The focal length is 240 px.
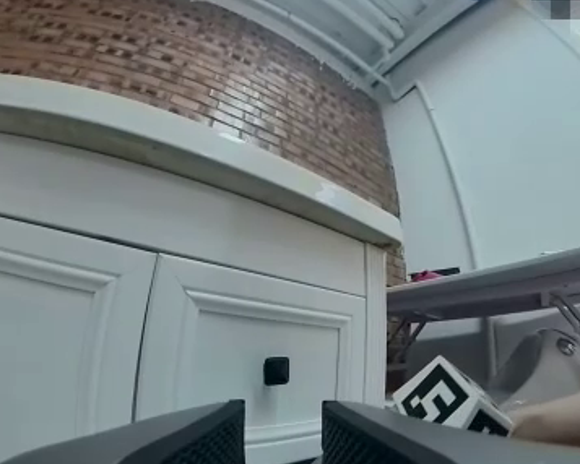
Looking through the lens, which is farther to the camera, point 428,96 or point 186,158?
point 428,96

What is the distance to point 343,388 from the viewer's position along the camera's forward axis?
0.914 feet

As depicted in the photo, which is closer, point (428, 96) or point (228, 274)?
point (228, 274)

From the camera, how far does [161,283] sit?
21.4cm

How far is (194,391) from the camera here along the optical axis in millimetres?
190

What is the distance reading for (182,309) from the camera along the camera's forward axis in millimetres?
215

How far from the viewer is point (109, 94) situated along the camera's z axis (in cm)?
21.9

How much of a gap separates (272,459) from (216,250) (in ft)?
0.795

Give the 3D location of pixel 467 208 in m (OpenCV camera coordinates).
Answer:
(0.980, -0.171, 1.237)

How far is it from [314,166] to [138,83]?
84.5 centimetres

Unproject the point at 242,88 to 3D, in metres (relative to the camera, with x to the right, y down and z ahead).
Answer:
(-0.220, -0.713, 1.161)

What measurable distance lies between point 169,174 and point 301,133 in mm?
1116

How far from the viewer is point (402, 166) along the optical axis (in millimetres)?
1715

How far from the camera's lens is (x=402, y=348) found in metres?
0.968

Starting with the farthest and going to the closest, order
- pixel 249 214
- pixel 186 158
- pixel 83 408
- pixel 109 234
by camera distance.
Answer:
pixel 249 214
pixel 186 158
pixel 109 234
pixel 83 408

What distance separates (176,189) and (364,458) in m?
0.283

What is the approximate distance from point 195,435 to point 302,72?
188.5 centimetres

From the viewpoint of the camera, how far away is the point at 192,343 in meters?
0.207

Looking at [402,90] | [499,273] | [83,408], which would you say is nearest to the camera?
[83,408]

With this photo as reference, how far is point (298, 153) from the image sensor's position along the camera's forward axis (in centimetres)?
119.4

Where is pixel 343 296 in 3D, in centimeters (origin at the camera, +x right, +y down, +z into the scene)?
(7.6, 8.8, 33.2)

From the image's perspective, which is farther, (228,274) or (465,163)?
(465,163)

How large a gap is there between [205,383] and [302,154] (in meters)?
1.147
